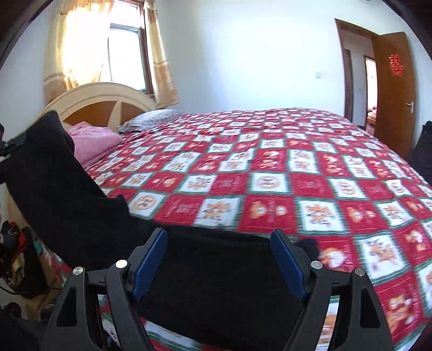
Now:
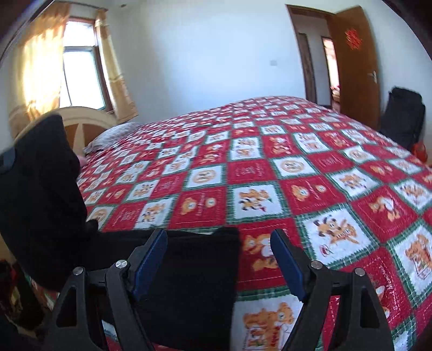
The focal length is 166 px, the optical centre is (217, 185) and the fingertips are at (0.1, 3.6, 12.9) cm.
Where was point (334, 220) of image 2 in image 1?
[381, 243]
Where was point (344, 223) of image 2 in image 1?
[387, 247]
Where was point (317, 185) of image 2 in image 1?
[367, 210]
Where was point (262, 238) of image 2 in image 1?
[329, 251]
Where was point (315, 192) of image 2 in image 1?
[366, 216]
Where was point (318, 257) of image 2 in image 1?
[371, 272]
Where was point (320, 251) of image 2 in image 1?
[372, 267]
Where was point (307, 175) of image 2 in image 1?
[359, 200]
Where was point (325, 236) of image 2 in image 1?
[375, 256]
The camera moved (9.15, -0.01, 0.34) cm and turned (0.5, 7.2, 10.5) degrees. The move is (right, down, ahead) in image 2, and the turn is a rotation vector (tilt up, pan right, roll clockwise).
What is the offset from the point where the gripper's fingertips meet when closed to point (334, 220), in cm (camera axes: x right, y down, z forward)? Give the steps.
Match in image 1: (381, 243)
Lens distortion: too large to triangulate
Depth by eye ≈ 17.7 cm
Right of the camera ≈ 15.4 cm
Down from the camera ≈ 4.6 cm
From the fingertips = (right, down, depth) - fingertips = (15.4, 4.6, 17.7) - (0.1, 3.6, 12.9) = (15.3, 1.0, 4.8) cm
Would the fingertips close on that exact spot? no
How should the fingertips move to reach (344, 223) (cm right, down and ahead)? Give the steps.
Match in image 1: (387, 247)
Lens distortion: too large to triangulate
Depth by eye ≈ 16.5 cm
Right of the camera ≈ 16.4 cm
Down from the camera ≈ 5.0 cm
From the fingertips = (right, down, depth) - fingertips = (16.4, 5.0, 16.5) - (0.1, 3.6, 12.9) = (16.3, 1.4, 3.6) cm
Would the fingertips close on that exact spot? no
